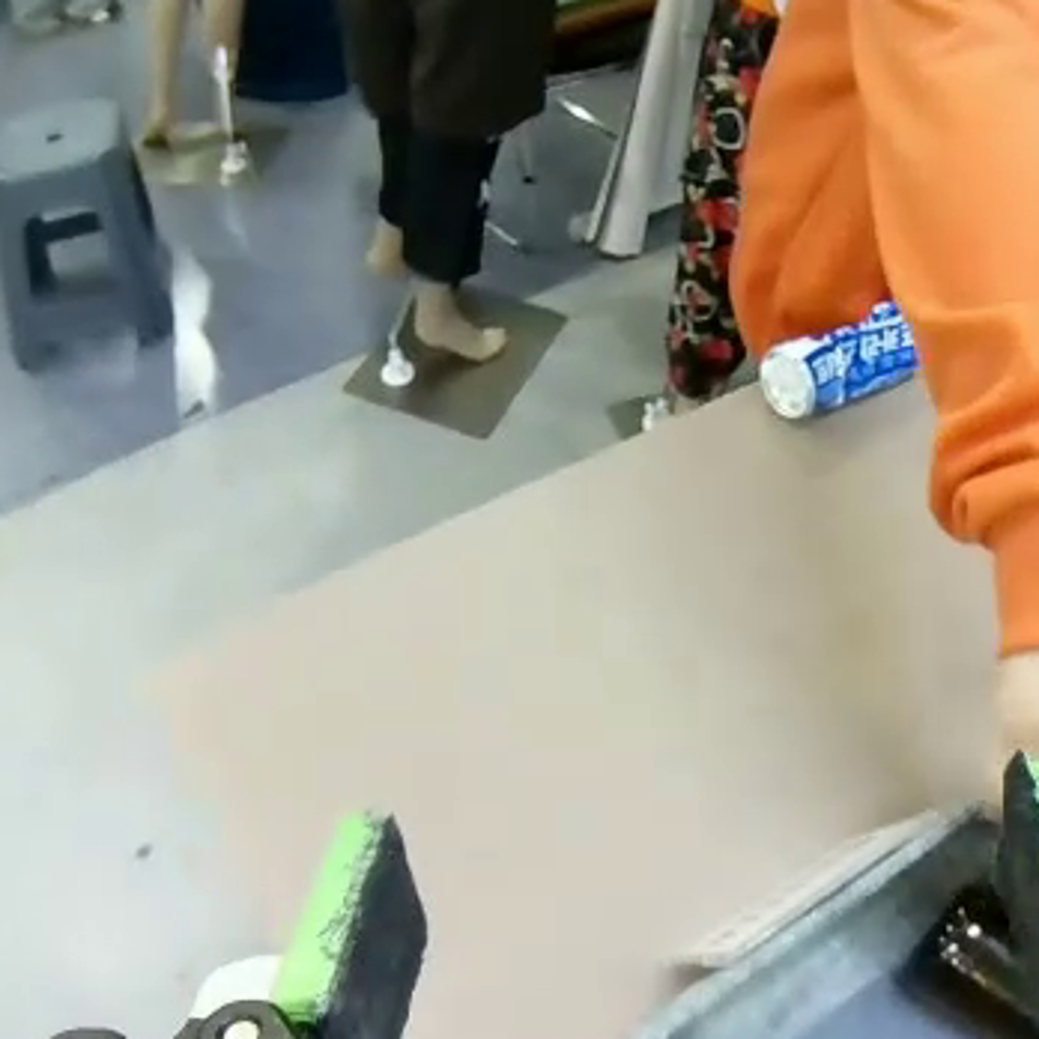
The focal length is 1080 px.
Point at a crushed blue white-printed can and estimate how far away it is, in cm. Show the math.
Position in the image: (813, 377)
Endpoints: (826, 335), (853, 401)
Size in pixels = √((853 - 826)² + (401 - 335)²) = 71 px
Physical size ≈ 5.0 cm
Distance from the camera = focal length · physical size / size in pixels = 1080 · 5.0 / 71 = 76.1 cm
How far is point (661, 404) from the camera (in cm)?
197.3
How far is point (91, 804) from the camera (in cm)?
133.6
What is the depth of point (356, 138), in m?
2.466
